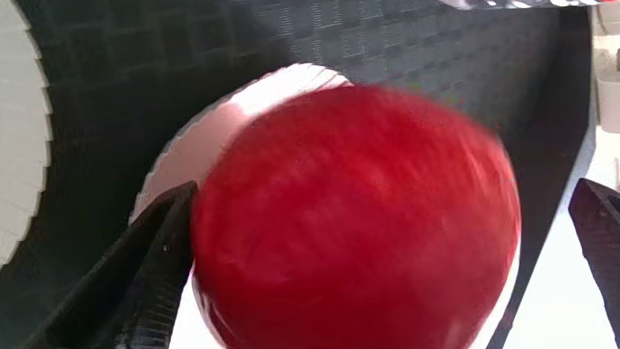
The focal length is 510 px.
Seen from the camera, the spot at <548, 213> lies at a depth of 25.6 centimetres.
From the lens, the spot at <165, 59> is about 13.5 centimetres away.
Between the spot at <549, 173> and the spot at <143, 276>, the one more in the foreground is the spot at <143, 276>.
